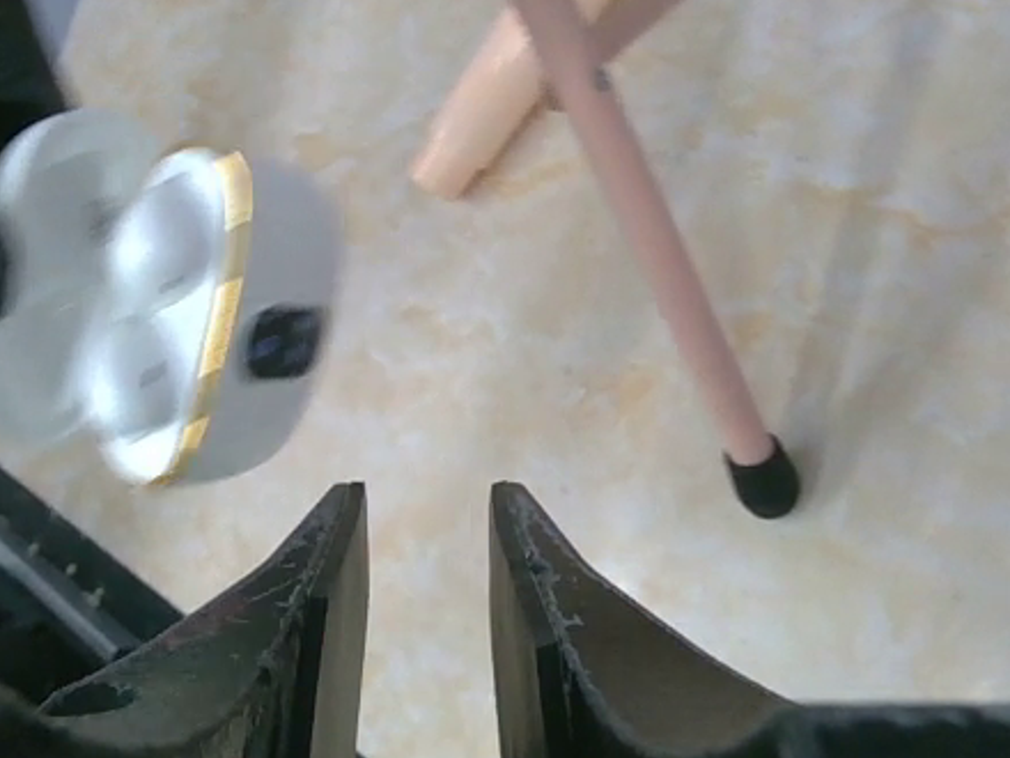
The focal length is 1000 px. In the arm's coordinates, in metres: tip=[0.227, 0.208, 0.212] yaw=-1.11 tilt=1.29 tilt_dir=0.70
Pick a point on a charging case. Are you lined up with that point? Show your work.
Charging case: pixel (152, 343)
Where the gripper would land if it went straight down: (864, 601)
Offset right in the image ≈ -0.025 m
Offset up in the image ≈ 0.021 m
Image right, in the arm's axes = (cos(yaw), sin(yaw)) = (cos(-1.11), sin(-1.11)) = (0.445, -0.896)
Image up, in the arm's axes = (-sin(yaw), cos(yaw)) = (0.896, 0.445)
Move = offset right * image right + offset up * image up = -0.025 * (0.445, -0.896) + 0.021 * (0.896, 0.445) = (0.008, 0.032) m
Goal = tip + move = (0.227, 0.208) + (0.008, 0.032) = (0.235, 0.240) m
Length of the move = sqrt(0.008^2 + 0.032^2) = 0.033 m
Lined up (within 0.02 m)? 0.033 >= 0.02, so no
